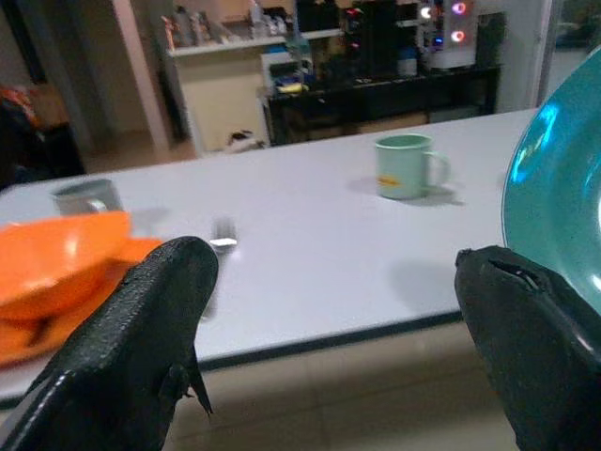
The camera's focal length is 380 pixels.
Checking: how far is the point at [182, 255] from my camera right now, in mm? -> roughly 83 millimeters
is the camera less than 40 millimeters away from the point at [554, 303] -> no
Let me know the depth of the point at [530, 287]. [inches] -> roughly 2.8 inches
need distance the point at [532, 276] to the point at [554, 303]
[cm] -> roughly 0.8 centimeters
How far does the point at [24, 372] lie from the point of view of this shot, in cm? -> roughly 29.2 centimeters
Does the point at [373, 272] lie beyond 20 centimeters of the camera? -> yes
